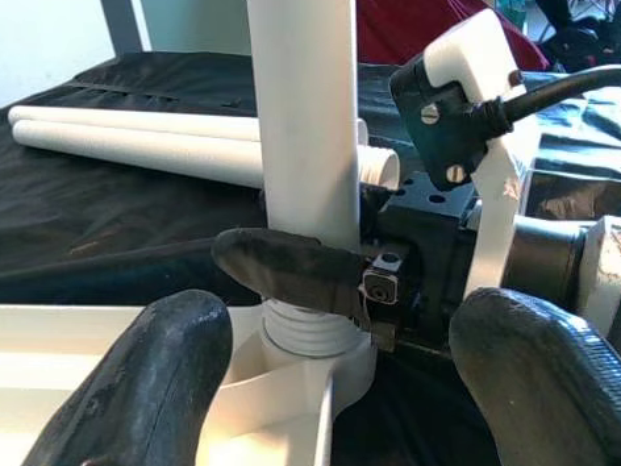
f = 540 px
pixel (x=495, y=263) range from camera (centimetres) ... 16.2
camera range to pixel (x=311, y=427) (centimetres) ... 20.8
viewer distance to pixel (x=575, y=88) (centimetres) ... 14.8
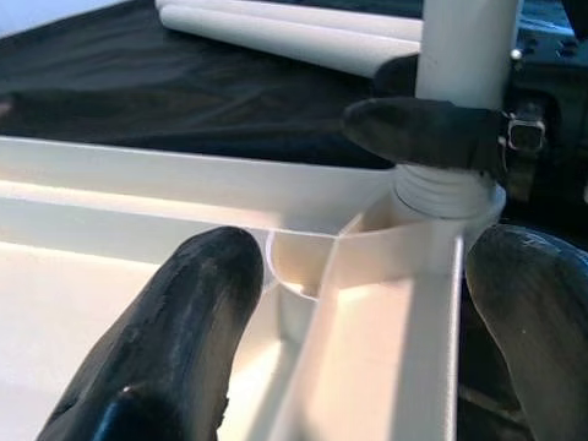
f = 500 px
pixel (x=346, y=43) range from camera (centimetres) ... 34.7
camera range to pixel (x=41, y=276) (centimetres) ... 24.5
viewer distance to pixel (x=370, y=179) (centimetres) ... 23.1
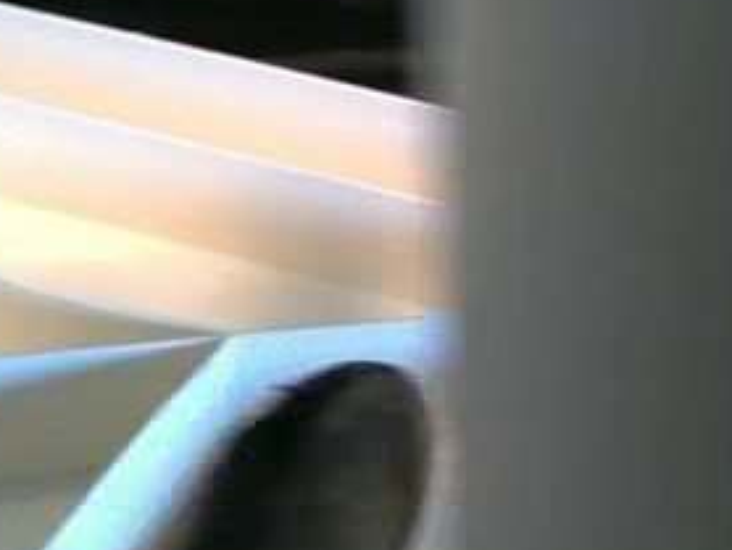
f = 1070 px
pixel (x=670, y=401) range from camera (centimetres) ... 6.2
camera range to pixel (x=730, y=414) (centimetres) ... 6.3
viewer distance to pixel (x=577, y=6) (centimetres) ... 6.6
